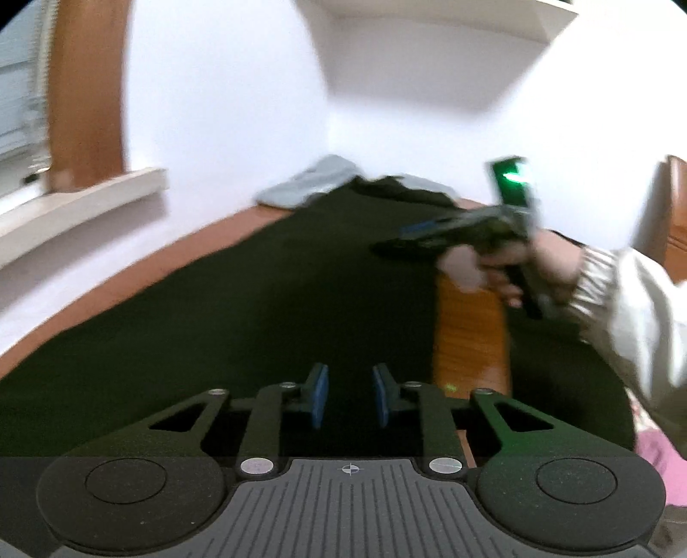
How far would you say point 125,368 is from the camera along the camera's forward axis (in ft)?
0.60

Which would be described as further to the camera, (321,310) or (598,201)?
(598,201)

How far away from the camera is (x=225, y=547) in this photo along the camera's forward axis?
0.04m

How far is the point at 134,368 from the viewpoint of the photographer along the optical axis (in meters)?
0.18

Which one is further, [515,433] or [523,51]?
[523,51]

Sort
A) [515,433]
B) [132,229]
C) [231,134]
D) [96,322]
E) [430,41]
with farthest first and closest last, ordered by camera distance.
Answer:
1. [430,41]
2. [231,134]
3. [132,229]
4. [96,322]
5. [515,433]

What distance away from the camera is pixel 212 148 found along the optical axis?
39.5 cm

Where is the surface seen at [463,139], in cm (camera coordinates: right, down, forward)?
(25.7, -34.6, 64.0)

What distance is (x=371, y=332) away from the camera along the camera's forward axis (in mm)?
252

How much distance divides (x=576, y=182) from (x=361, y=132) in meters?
0.53

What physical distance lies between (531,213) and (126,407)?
0.35m

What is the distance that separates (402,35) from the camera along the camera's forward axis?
548mm

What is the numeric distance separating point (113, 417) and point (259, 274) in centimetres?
19.7

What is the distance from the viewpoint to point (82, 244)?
0.790ft

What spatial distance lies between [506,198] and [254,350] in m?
0.25

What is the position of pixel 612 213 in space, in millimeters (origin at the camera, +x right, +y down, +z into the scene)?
(634, -188, 565)

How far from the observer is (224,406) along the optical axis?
0.273 feet

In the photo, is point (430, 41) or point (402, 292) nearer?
point (402, 292)

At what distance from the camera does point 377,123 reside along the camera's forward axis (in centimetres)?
69.1

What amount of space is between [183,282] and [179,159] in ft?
0.59

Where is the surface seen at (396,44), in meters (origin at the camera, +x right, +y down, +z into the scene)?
(0.105, -0.565, 0.568)

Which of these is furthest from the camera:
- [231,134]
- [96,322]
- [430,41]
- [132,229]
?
[430,41]

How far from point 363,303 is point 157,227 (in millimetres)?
271
